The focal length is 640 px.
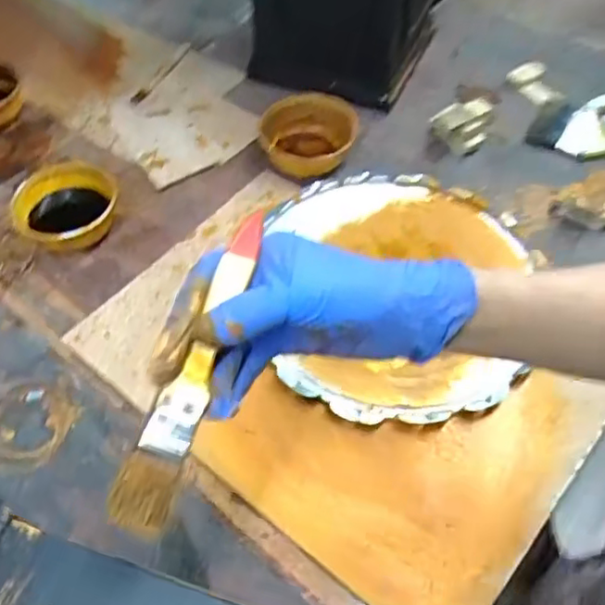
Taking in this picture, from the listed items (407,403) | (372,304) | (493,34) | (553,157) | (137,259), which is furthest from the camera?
(493,34)

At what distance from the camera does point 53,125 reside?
32.63 inches

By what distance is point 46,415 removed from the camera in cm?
59.5

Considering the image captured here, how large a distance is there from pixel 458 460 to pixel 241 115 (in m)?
0.51

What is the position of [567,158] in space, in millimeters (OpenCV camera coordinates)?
(304, -166, 762)

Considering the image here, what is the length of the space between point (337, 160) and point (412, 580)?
1.459 feet

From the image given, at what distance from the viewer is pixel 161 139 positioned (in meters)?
0.79

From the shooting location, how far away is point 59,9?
0.96 metres

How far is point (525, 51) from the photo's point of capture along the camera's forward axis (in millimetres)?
900

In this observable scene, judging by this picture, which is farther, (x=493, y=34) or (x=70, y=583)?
(x=493, y=34)

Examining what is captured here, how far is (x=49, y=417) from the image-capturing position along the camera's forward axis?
0.59m

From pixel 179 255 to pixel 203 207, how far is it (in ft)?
0.25

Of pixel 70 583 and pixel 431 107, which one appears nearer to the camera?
pixel 70 583

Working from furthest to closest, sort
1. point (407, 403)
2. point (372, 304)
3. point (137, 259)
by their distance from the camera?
point (137, 259) → point (407, 403) → point (372, 304)

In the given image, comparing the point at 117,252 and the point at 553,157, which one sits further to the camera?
the point at 553,157

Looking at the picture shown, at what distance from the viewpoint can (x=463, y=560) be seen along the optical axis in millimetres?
509

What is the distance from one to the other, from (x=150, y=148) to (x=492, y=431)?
1.687 ft

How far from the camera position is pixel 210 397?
0.988 ft

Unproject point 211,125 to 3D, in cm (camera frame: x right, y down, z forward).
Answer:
(-11.7, -22.6, 81.5)

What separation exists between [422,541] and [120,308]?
363 millimetres

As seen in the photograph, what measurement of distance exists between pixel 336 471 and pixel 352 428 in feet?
0.13

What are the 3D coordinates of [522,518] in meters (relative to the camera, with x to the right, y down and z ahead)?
(0.176, 0.174, 0.532)

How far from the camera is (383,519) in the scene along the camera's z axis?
0.53 meters
